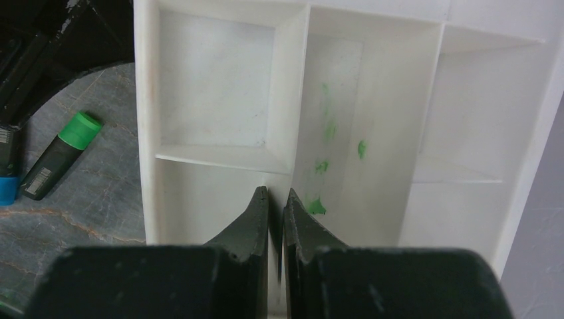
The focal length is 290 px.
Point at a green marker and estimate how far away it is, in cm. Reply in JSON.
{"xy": [73, 139], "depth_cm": 29.3}
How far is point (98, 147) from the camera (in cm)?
31.6
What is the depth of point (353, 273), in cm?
3.2
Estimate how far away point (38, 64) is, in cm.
14.0
